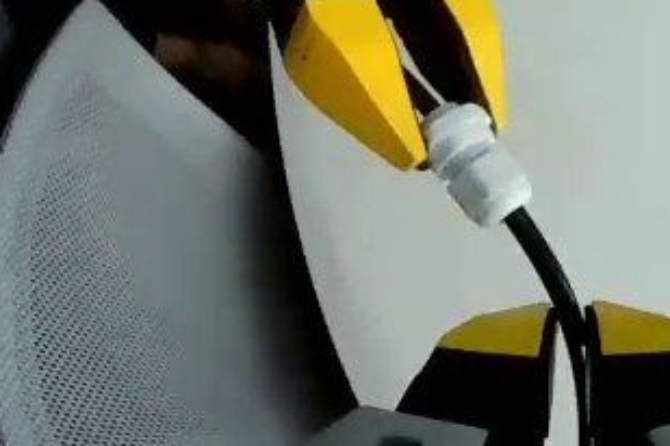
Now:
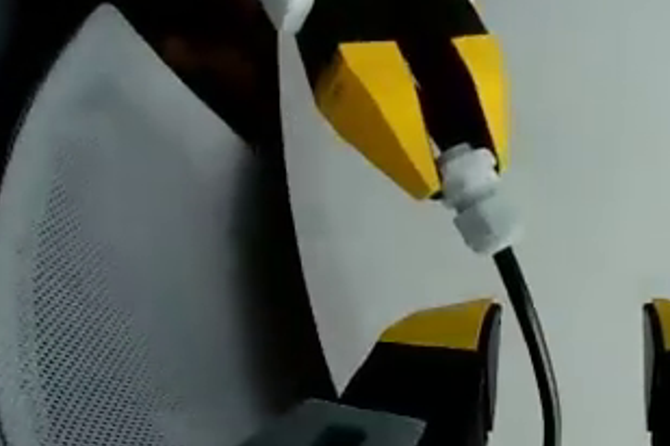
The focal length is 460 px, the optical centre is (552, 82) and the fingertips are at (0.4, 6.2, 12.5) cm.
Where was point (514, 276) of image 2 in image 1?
[533, 240]
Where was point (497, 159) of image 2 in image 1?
[493, 117]
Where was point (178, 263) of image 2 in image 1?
[177, 264]
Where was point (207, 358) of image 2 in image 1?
[216, 367]
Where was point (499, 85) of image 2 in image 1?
[494, 37]
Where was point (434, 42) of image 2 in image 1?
out of view
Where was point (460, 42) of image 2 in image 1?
out of view
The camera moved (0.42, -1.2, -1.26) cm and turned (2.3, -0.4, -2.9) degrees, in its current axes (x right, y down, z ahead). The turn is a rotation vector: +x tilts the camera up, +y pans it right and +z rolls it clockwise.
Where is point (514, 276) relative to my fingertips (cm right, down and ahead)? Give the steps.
Match in image 1: (533, 240)
Lens distortion: too large to triangulate
Depth by eye ~ 13.4 cm
Right of the camera ~ -1.2 cm
Down from the camera ~ 6.1 cm
From the fingertips = (right, down, depth) - fingertips = (-1.2, 6.1, 13.4) - (0.4, 6.2, 12.5) = (-1.6, -0.1, 0.9) cm
Would the fingertips close on that exact spot? maybe
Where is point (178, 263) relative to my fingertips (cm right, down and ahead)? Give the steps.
Match in image 1: (177, 264)
Lens distortion: too large to triangulate
Depth by eye ~ 20.9 cm
Right of the camera ~ -24.6 cm
Down from the camera ~ 11.9 cm
From the fingertips = (right, down, depth) - fingertips = (-24.6, 11.9, 20.9) - (0.4, 6.2, 12.5) = (-25.0, 5.7, 8.4) cm
Would the fingertips close on that exact spot? no
